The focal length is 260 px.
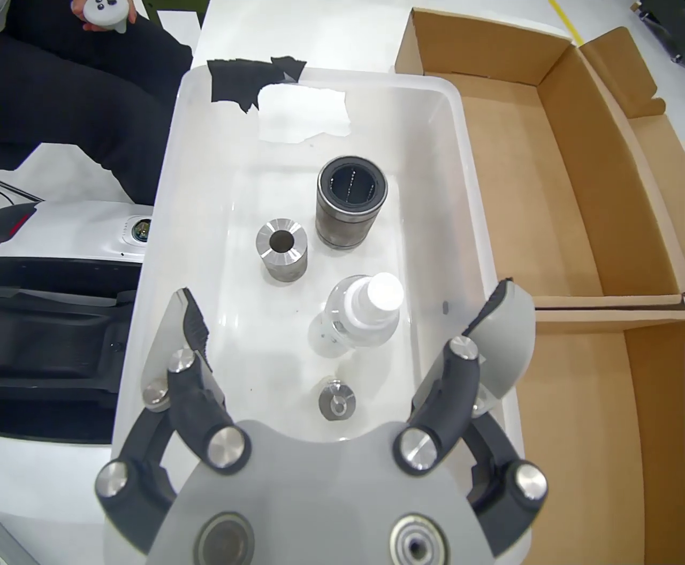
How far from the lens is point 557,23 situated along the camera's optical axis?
1.352 meters

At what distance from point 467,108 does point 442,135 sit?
16.7 centimetres

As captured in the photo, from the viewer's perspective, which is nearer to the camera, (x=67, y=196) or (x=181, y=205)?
(x=181, y=205)

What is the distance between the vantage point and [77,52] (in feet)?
1.226

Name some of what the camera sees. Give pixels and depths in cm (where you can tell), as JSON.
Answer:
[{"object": "small round steel stud", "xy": [335, 400], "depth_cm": 16.0}, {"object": "tub", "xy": [166, 213], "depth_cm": 14.8}, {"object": "central bore", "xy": [282, 247], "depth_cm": 19.7}, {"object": "white cap", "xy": [364, 317]}]

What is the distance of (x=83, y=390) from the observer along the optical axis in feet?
1.473

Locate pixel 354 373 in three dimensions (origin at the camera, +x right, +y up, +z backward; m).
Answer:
(0.013, -0.087, -0.213)

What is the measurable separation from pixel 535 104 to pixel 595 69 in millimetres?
85

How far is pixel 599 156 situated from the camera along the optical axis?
25.0 cm

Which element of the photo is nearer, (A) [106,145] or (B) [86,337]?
(A) [106,145]

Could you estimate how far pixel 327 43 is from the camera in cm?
32.0

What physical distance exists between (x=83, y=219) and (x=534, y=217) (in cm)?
71.5

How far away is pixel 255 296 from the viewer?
0.224m

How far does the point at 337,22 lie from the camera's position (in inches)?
13.15

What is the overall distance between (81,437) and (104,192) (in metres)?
0.767

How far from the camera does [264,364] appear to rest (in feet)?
0.684

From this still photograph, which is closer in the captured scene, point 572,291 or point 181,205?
point 181,205

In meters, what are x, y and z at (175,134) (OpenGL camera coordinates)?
(-0.102, 0.085, -0.157)
